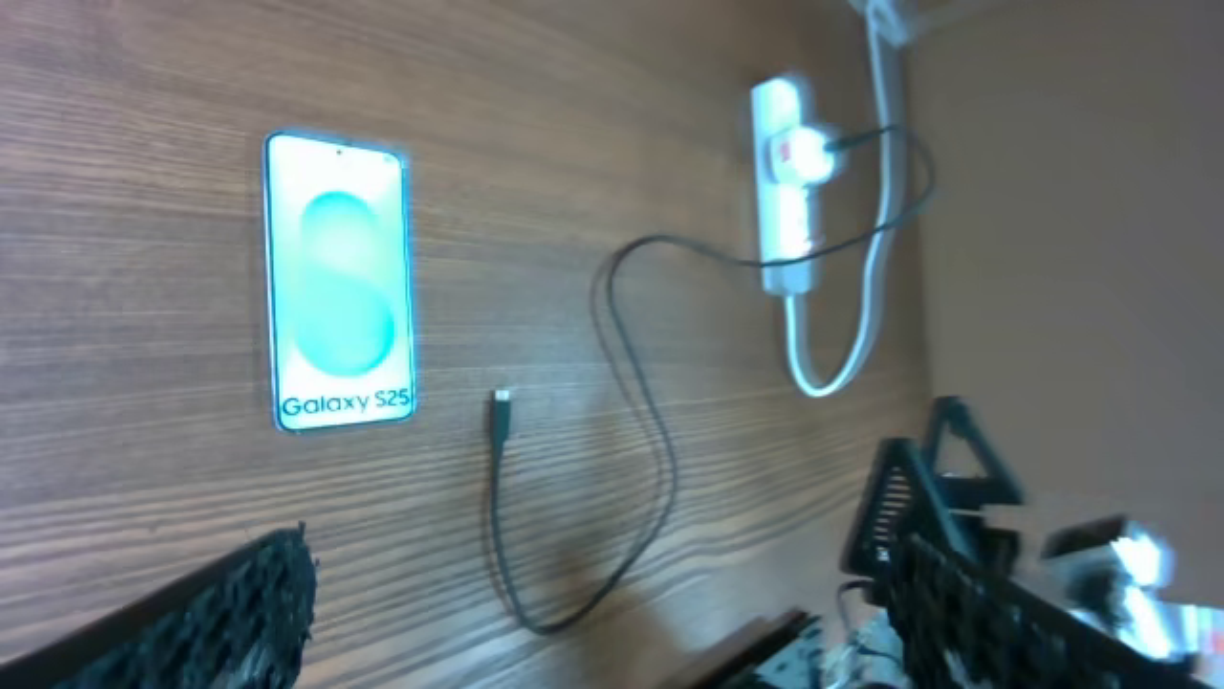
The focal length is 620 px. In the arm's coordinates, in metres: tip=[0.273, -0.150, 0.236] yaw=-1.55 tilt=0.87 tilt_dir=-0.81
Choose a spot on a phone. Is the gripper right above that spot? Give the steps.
Phone: pixel (337, 228)
Going straight down, the gripper lands at: (246, 451)
Offset right in the picture ≈ 0.034 m
Offset up in the picture ≈ 0.111 m
Picture right, in the arm's axes = (cos(yaw), sin(yaw)) = (cos(-1.55), sin(-1.55)) = (0.021, -1.000)
Picture up, in the arm's axes = (-sin(yaw), cos(yaw)) = (1.000, 0.021)
Move = offset right × picture right + offset up × picture up = 0.034 × (0.021, -1.000) + 0.111 × (1.000, 0.021) = (0.112, -0.032) m
New position = tip + move = (0.273, -0.150) + (0.112, -0.032) = (0.385, -0.182) m
Distance to move = √(0.112² + (-0.032)²) = 0.116 m
Lined up (within 0.02 m)? 0.116 ≥ 0.02, so no
